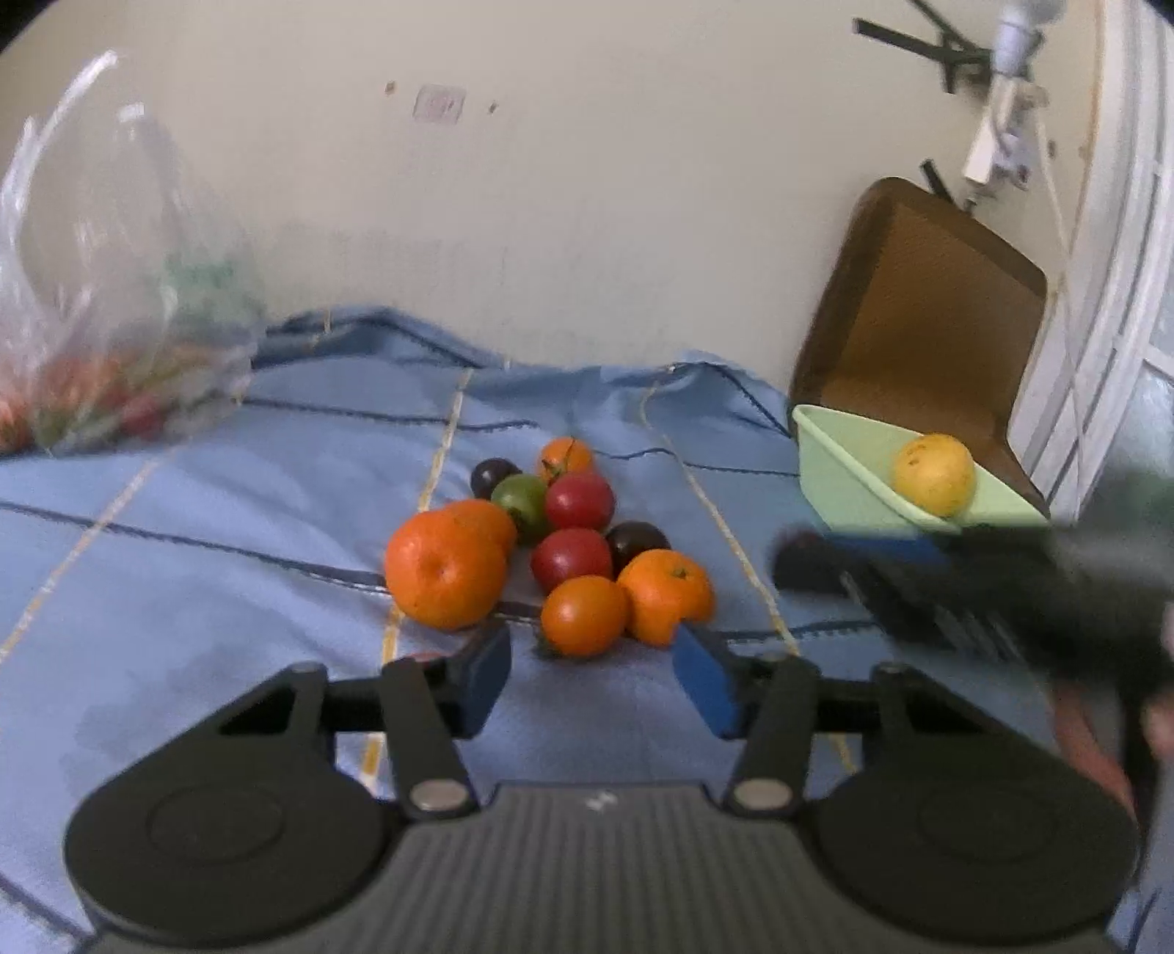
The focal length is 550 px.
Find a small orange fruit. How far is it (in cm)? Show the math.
Location: (446, 571)
Edge pixels: (387, 545), (497, 600)
Size in pixels = √((497 − 387)² + (600 − 545)²) = 123 px
Real size ≈ 4.1 cm
Distance = focal length × real size / size in pixels = 550 × 4.1 / 123 = 18.3 cm
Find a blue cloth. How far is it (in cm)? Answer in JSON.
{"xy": [234, 551], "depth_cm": 18.0}
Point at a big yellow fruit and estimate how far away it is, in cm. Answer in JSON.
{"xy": [935, 465], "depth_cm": 33.3}
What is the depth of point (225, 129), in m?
0.254
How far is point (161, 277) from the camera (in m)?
0.227
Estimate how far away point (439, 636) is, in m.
0.176
